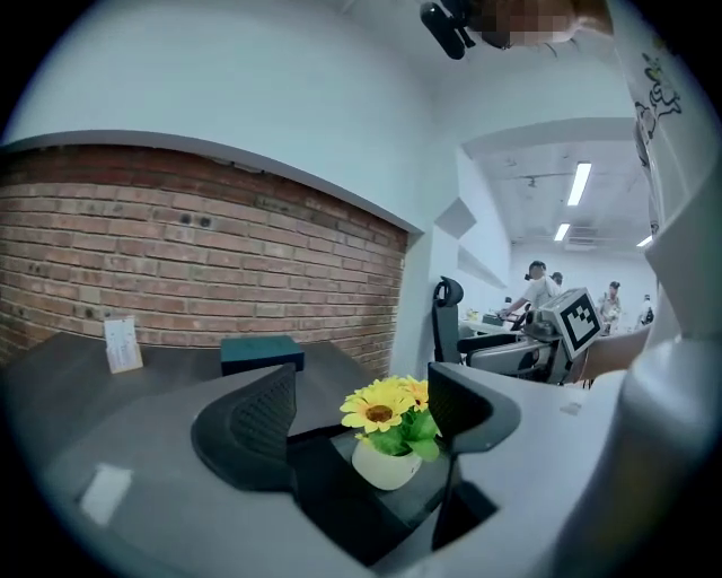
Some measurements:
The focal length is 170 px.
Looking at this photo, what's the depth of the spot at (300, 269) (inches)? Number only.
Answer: 26.3
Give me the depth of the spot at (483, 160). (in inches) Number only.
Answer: 74.6
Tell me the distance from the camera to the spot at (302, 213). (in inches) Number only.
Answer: 25.4
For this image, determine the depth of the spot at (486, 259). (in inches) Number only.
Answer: 81.7
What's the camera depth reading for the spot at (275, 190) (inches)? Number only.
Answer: 22.1
